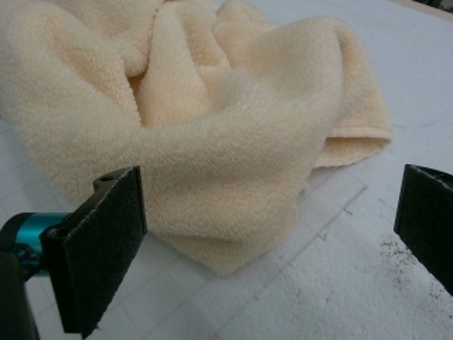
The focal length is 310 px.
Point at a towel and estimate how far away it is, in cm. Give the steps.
Location: (198, 92)
Endpoints: (17, 137), (390, 137)
Span in the image = 390 − 17 = 373 px
Real span ≈ 20.3 cm
Distance from the camera = focal length × real span / span in the image = 310 × 20.3 / 373 = 16.9 cm
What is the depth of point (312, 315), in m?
0.137
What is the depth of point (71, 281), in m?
0.060
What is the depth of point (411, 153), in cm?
20.3
